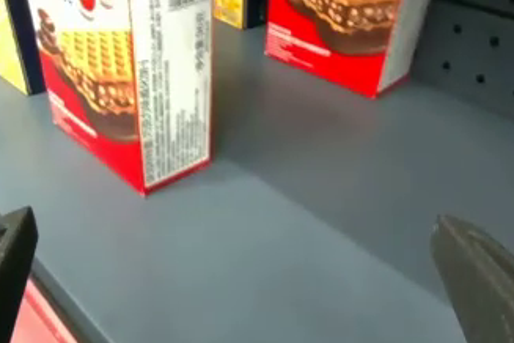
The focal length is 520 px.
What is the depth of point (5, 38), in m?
0.32
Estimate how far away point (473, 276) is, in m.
0.10
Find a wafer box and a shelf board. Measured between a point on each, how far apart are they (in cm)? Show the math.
Wafer box: at (348, 5), depth ~ 31.7 cm
Shelf board: at (245, 290), depth ~ 22.9 cm
Offset across the image ~ 18.1 cm
Depth offset = 31.7 - 22.9 = 8.8 cm
Total distance = sqrt(offset across the image**2 + depth offset**2) = sqrt(18.1**2 + 8.8**2) = 20.1 cm
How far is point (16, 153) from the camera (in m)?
0.30
